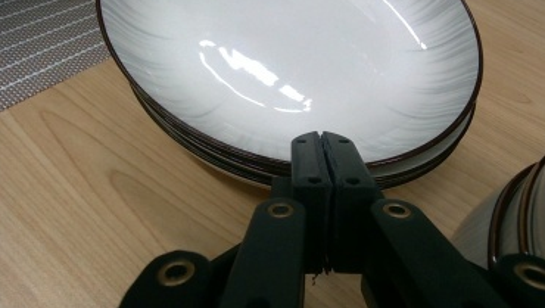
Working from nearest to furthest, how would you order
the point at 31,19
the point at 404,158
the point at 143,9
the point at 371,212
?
1. the point at 371,212
2. the point at 404,158
3. the point at 143,9
4. the point at 31,19

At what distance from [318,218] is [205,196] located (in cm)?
7.7

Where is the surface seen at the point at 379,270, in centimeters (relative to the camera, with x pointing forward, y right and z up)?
(6.9, 2.3, -2.5)

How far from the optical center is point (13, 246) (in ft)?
0.404

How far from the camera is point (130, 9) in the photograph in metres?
0.154

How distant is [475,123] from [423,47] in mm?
61

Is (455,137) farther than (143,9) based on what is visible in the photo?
No

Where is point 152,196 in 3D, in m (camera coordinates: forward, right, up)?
(0.142, -0.052, -0.018)

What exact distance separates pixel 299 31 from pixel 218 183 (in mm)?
108

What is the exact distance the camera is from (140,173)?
0.147 meters

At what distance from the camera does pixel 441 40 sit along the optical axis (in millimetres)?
181

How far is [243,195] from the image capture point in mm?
148

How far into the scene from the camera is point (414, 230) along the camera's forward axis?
6.4 centimetres

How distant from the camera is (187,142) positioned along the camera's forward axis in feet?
0.373

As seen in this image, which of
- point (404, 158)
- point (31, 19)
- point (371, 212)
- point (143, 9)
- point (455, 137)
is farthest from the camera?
point (31, 19)

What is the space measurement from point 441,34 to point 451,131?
8.8cm

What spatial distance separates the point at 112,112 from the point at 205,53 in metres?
0.057

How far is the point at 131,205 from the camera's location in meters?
0.138

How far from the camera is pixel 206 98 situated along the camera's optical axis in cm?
16.6

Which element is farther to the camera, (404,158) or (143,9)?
(143,9)

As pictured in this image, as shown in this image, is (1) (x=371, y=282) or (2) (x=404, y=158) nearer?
(1) (x=371, y=282)

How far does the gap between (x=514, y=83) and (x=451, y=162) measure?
11.2cm

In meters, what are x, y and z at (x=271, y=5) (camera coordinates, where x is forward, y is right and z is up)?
(0.194, 0.000, 0.092)
